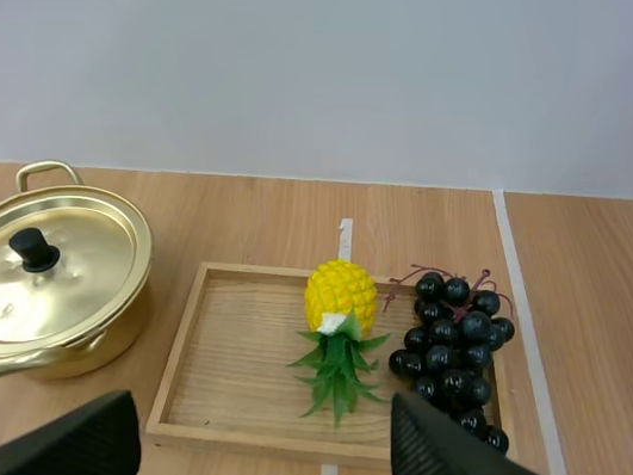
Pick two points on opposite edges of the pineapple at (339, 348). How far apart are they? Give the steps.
Real size ≈ 11.9 cm
Endpoints: (334, 418), (346, 262)
Apparent size = √((346 − 334)² + (418 − 262)²) = 156 px
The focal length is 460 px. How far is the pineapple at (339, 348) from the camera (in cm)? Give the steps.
Distance from the camera = focal length × real size / apparent size = 460 × 11.9 / 156 = 35.1 cm
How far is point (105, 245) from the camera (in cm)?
37.1
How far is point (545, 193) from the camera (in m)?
0.508
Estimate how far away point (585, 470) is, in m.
0.334
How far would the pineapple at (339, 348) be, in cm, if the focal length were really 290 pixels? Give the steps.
Distance from the camera = focal length × real size / apparent size = 290 × 11.9 / 156 = 22.1 cm
